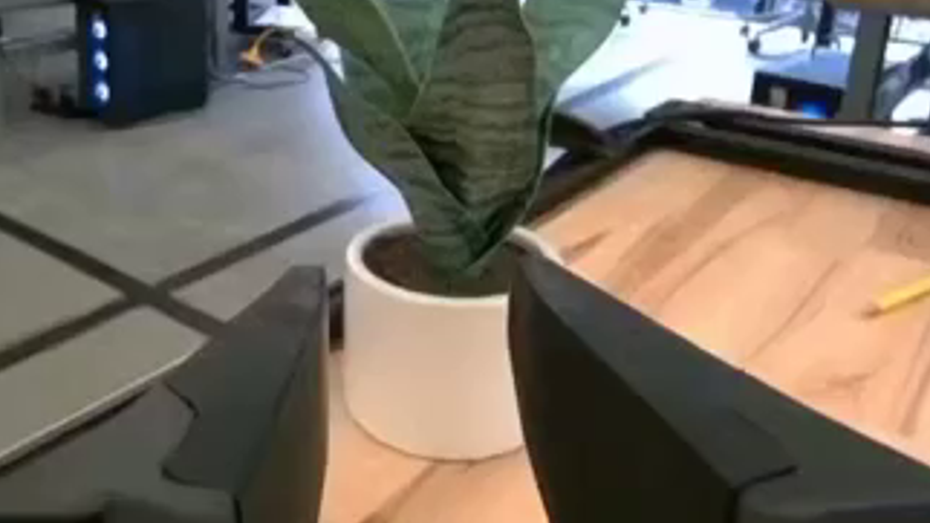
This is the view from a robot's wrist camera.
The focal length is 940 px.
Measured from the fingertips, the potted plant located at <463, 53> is 22.0cm away.
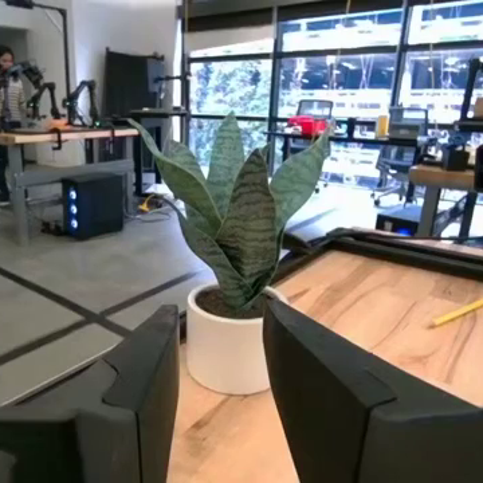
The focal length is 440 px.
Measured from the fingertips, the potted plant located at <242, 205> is 22.0cm away.
